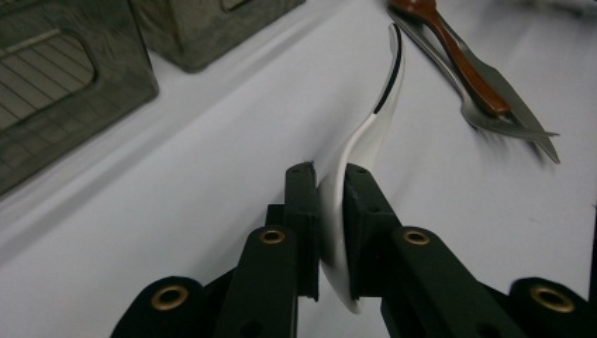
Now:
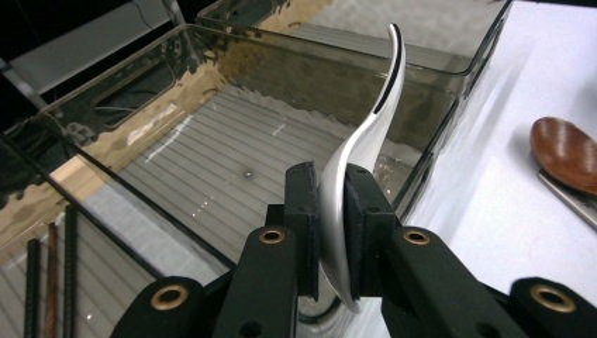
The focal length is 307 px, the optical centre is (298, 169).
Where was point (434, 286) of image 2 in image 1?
on the gripper
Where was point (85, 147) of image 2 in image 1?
out of view
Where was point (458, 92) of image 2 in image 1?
out of view
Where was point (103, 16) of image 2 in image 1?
out of view
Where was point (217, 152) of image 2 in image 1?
out of view
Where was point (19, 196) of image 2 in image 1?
out of view
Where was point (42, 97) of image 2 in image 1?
out of view
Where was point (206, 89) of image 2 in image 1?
out of view
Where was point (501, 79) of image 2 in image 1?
out of view
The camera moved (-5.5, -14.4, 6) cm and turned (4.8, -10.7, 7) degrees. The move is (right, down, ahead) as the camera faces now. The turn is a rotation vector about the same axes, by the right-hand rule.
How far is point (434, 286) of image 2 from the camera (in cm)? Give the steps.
Match in image 1: it moves with the camera, so can't triangulate
Depth ≈ 5.6 cm
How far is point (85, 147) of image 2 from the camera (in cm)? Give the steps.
Match in image 1: out of view, so can't triangulate
Depth ≈ 26.4 cm
